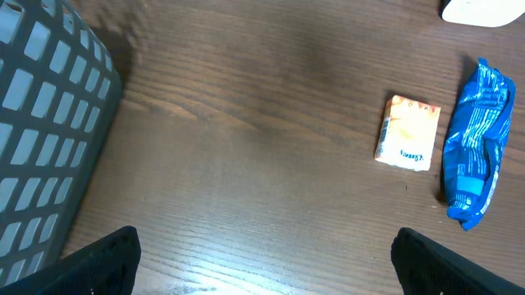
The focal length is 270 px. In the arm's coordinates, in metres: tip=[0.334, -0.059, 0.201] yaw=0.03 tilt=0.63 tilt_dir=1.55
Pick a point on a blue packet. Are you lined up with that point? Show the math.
Blue packet: at (480, 124)
Spot straight below the gripper: (257, 208)
Gap right in the image: about 0.253 m
Gap up in the image: about 0.097 m
Image right, in the arm's axes = (cos(yaw), sin(yaw)) = (cos(0.03), sin(0.03)) = (1.000, 0.030)
Image up, in the arm's axes = (-sin(yaw), cos(yaw)) = (-0.030, 1.000)
Move = gap right * image right + gap up * image up = 0.253 * (1.000, 0.030) + 0.097 * (-0.030, 1.000) = (0.250, 0.105) m
Goal = tip + move = (0.334, -0.059) + (0.250, 0.105) = (0.584, 0.046) m
Distance to move = sqrt(0.250^2 + 0.105^2) = 0.271 m
Lined up (within 0.02 m)? 0.271 >= 0.02, so no
